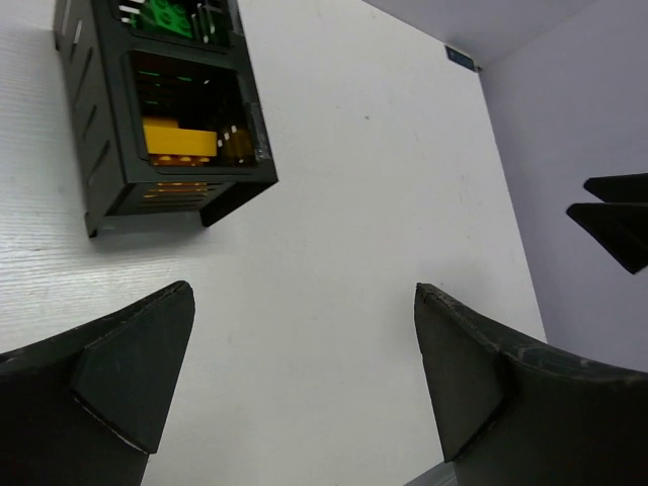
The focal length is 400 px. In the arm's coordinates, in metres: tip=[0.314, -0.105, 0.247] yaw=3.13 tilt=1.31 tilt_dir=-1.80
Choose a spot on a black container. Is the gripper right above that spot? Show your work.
Black container: at (111, 58)
Spot straight below the gripper: (134, 343)
Error right in the picture ≈ -0.071 m
Error up in the picture ≈ 0.150 m
Picture right, in the arm's axes = (cos(yaw), sin(yaw)) = (cos(3.13), sin(3.13)) = (-1.000, 0.012)
Picture up, in the arm's axes = (-sin(yaw), cos(yaw)) = (-0.012, -1.000)
Move = error right · picture right + error up · picture up = -0.071 · (-1.000, 0.012) + 0.150 · (-0.012, -1.000) = (0.069, -0.151) m
Goal = tip + move = (0.314, -0.105) + (0.069, -0.151) = (0.383, -0.256) m
Length of the move = √(0.069² + (-0.151)²) = 0.166 m
Lined up (within 0.02 m)? 0.166 ≥ 0.02, so no
